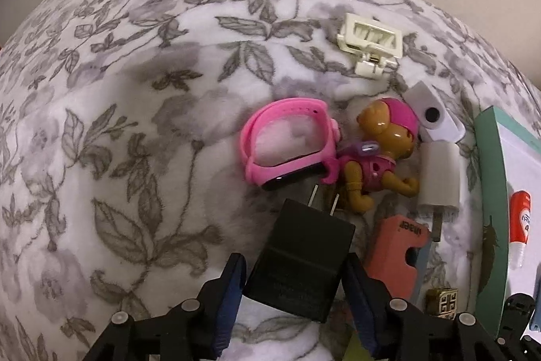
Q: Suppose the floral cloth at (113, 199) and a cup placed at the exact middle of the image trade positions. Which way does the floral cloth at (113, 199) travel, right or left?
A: Right
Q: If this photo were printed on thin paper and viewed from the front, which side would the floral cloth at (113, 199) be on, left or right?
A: Left
